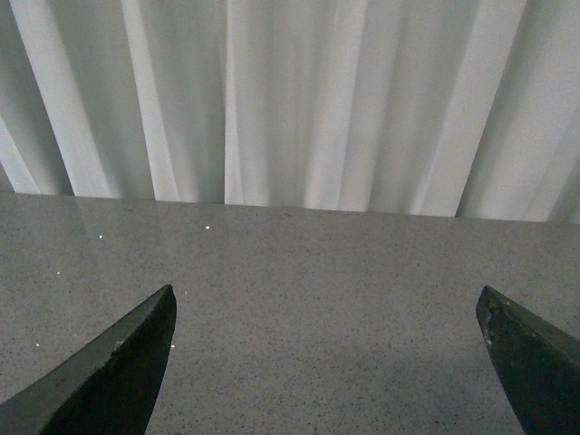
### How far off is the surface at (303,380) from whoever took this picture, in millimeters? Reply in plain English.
From the lens, the surface at (303,380) is about 376 mm away.

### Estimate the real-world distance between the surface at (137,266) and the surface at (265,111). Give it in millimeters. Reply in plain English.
Measured in 3D, the distance from the surface at (137,266) to the surface at (265,111) is 309 mm.

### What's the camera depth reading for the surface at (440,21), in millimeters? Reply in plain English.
The surface at (440,21) sits 504 mm from the camera.

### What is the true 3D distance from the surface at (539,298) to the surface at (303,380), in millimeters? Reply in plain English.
The distance from the surface at (539,298) to the surface at (303,380) is 353 mm.

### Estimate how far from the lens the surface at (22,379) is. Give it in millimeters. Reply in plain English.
In this image, the depth of the surface at (22,379) is roughly 366 mm.

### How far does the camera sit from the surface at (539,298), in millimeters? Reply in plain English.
The distance from the camera to the surface at (539,298) comes out to 491 mm.

